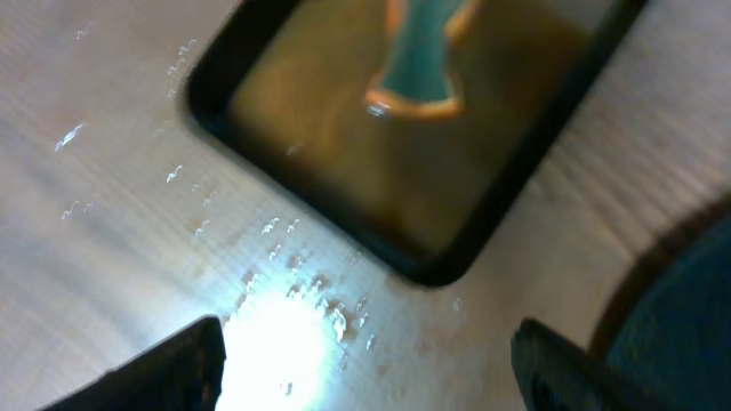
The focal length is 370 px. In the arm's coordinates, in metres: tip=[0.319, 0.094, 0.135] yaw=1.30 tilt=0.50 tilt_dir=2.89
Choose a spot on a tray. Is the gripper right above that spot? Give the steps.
Tray: pixel (412, 180)
Where the gripper would land: (368, 269)
Gap right in the image ≈ 0.028 m
Gap up in the image ≈ 0.057 m
Image right, in the arm's axes = (cos(yaw), sin(yaw)) = (cos(1.30), sin(1.30)) = (0.267, 0.964)
Image up, in the arm's axes = (-sin(yaw), cos(yaw)) = (-0.964, 0.267)
Move = gap right · image right + gap up · image up = 0.028 · (0.267, 0.964) + 0.057 · (-0.964, 0.267) = (-0.047, 0.042) m
Target = tip + move = (0.319, 0.094) + (-0.047, 0.042) = (0.272, 0.136) m
Length of the move = √((-0.047)² + 0.042²) = 0.063 m
Lined up (within 0.02 m)? 0.063 ≥ 0.02, so no
